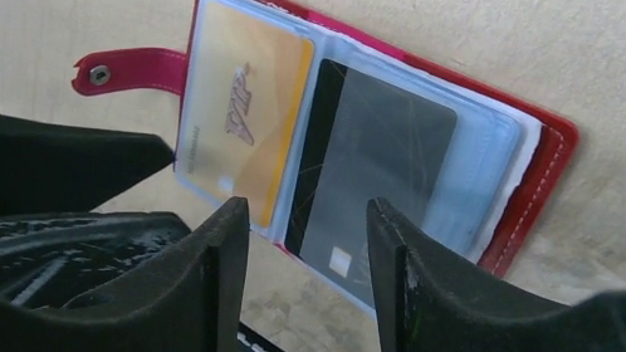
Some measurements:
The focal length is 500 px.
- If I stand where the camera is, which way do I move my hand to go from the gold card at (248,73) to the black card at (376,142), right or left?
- Right.
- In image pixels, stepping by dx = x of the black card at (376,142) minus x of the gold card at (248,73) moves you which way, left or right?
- Right.
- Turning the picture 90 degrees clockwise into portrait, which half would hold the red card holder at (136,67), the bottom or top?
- Top.
